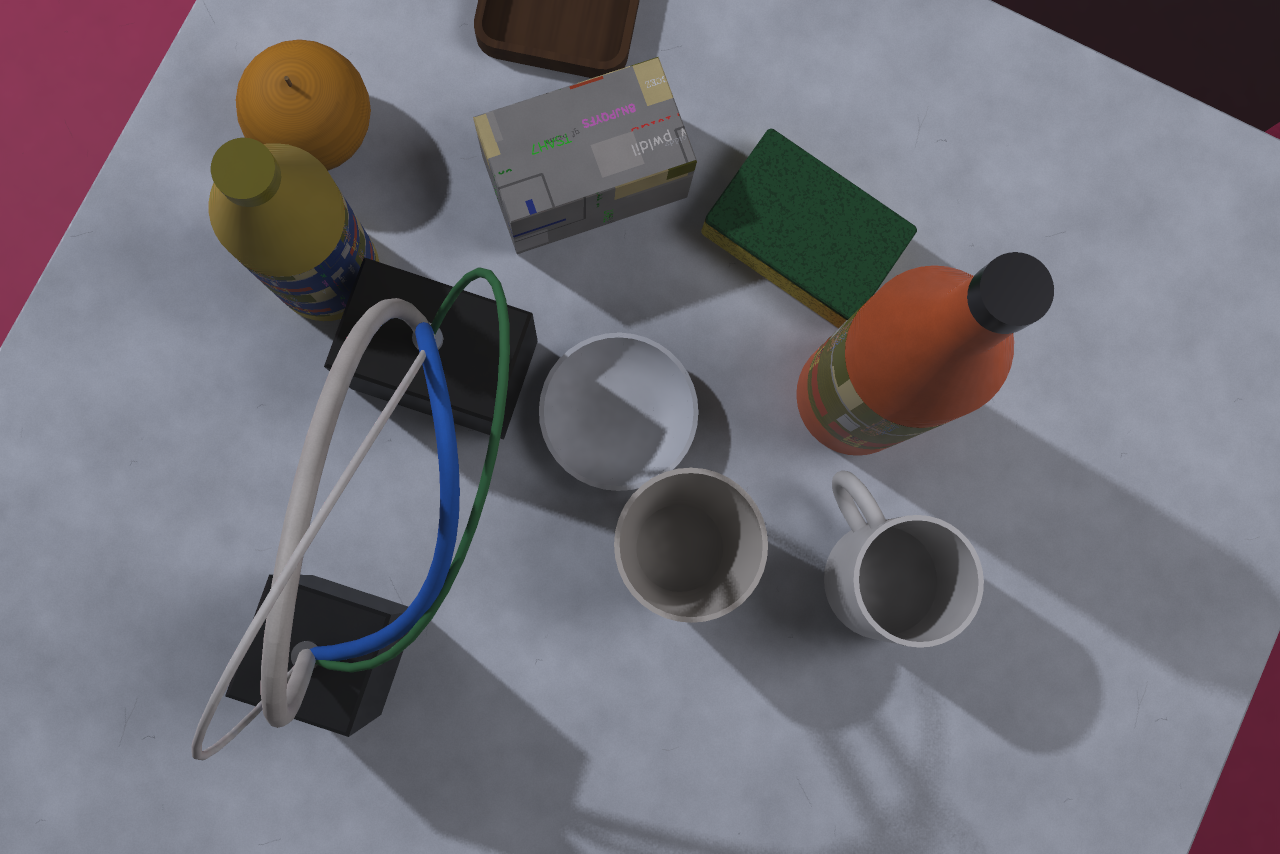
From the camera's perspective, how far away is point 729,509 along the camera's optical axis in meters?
0.747

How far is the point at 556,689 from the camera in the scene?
77.8 centimetres

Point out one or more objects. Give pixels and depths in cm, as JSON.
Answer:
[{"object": "sponge", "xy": [807, 229], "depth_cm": 78.5}, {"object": "cup", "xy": [691, 545], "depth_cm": 78.8}]

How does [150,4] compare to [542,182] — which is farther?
[150,4]

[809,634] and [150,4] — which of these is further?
[150,4]

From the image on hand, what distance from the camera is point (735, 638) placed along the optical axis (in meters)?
0.786

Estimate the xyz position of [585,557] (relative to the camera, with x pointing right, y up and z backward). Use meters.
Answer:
(-0.034, -0.080, -0.788)

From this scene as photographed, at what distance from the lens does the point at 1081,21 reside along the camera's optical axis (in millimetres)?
1247

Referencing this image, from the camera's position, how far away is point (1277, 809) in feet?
5.112

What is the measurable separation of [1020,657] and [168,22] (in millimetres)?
1335

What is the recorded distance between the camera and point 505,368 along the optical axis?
0.563 m

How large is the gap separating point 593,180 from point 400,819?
395mm

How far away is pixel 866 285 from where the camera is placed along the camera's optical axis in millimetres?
782

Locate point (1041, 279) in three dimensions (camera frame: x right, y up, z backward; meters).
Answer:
(0.160, 0.059, -0.510)

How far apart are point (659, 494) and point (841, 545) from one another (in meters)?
0.119

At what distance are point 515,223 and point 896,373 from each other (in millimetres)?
254

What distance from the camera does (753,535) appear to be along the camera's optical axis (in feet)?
2.370

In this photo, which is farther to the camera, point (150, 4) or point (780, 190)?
point (150, 4)
